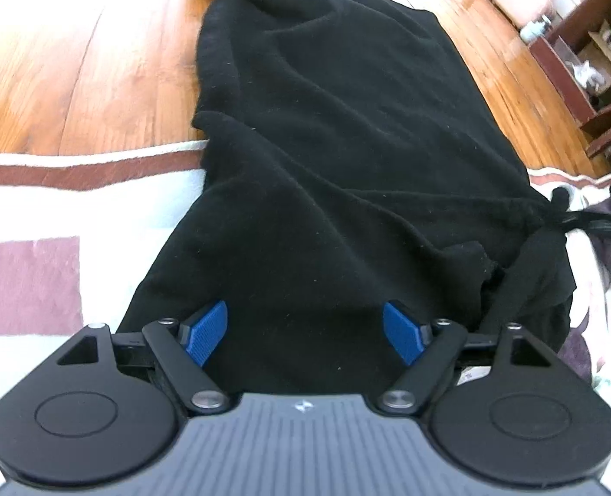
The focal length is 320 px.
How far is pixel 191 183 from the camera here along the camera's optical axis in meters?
0.192

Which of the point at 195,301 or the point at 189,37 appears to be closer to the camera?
the point at 195,301

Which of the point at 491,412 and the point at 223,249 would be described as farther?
the point at 223,249

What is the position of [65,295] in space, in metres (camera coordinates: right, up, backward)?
(-0.137, -0.027, -0.146)

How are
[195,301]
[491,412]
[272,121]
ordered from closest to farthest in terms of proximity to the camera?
[491,412]
[195,301]
[272,121]

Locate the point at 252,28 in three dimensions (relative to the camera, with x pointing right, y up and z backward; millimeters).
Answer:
(-46, 193, -235)

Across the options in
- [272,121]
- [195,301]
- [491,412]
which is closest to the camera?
[491,412]

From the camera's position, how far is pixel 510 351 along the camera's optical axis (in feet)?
0.253

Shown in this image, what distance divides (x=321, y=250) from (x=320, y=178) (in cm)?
5.0

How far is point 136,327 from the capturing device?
14.0cm

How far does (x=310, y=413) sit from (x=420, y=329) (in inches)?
2.48

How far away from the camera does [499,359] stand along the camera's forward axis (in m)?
0.074

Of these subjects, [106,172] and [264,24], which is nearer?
[106,172]

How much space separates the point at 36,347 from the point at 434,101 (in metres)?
0.389

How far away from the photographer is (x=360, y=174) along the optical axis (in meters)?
0.227

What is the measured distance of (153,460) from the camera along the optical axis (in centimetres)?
4.4

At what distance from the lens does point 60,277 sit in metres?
0.147

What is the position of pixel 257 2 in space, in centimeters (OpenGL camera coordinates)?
(-4.5, 23.6, -24.3)

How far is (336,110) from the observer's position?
229 millimetres

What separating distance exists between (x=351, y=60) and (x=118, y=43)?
0.213m

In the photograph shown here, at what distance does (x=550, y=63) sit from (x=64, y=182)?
1.348 meters

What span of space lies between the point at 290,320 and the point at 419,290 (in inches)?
3.70

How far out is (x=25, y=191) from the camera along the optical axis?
0.486 feet
